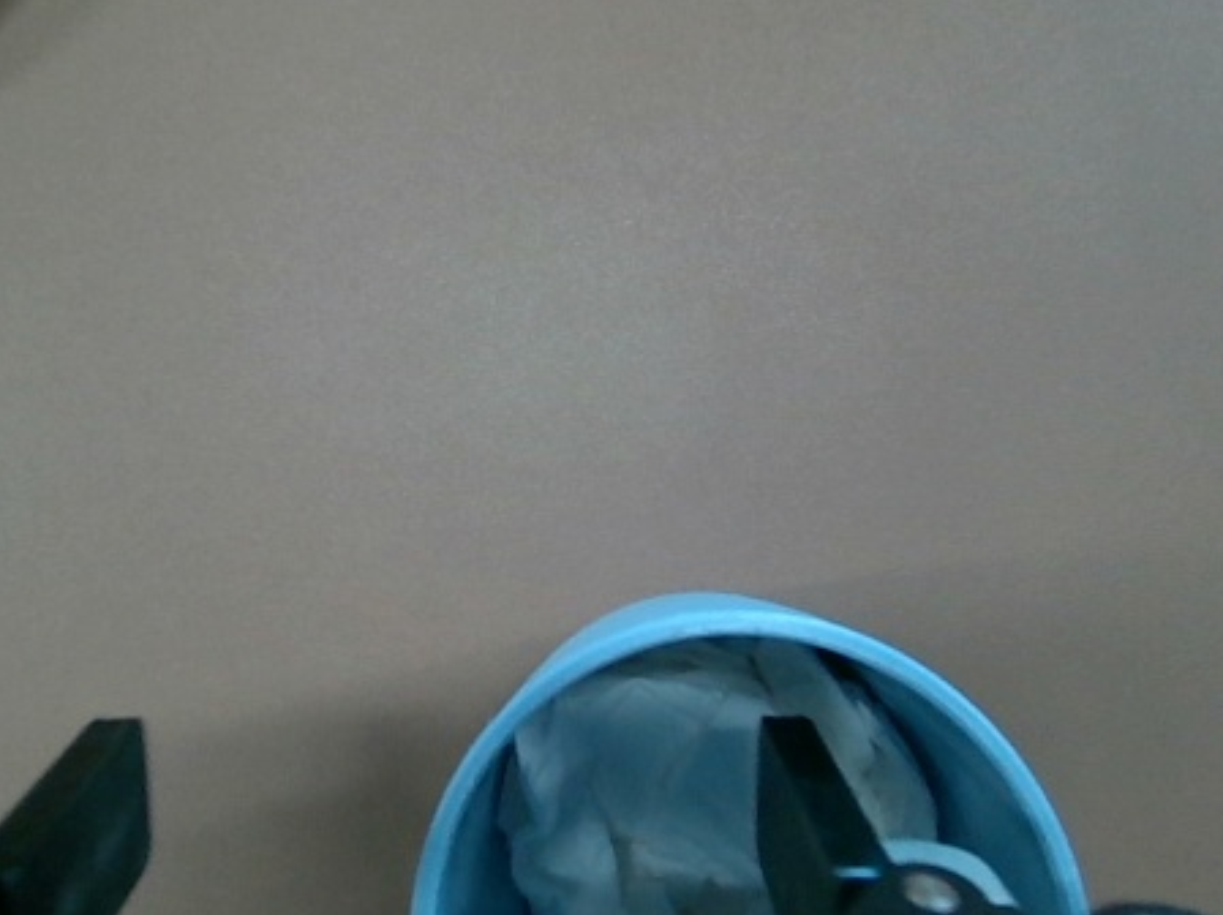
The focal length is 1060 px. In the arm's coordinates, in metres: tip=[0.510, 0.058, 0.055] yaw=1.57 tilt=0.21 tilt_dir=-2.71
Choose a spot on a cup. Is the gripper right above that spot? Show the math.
Cup: pixel (731, 649)
Where the gripper would land: (499, 663)
Offset right in the picture ≈ 0.044 m
Offset up in the picture ≈ 0.012 m
Picture right, in the arm's axes = (cos(yaw), sin(yaw)) = (cos(1.57), sin(1.57)) = (0.001, 1.000)
Picture up, in the arm's axes = (-sin(yaw), cos(yaw)) = (-1.000, 0.001)
Move = offset right × picture right + offset up × picture up = 0.044 × (0.001, 1.000) + 0.012 × (-1.000, 0.001) = (-0.012, 0.044) m
Goal = tip + move = (0.510, 0.058) + (-0.012, 0.044) = (0.498, 0.102) m
Length of the move = √((-0.012)² + 0.044²) = 0.046 m
Lined up (within 0.02 m)? 0.046 ≥ 0.02, so no
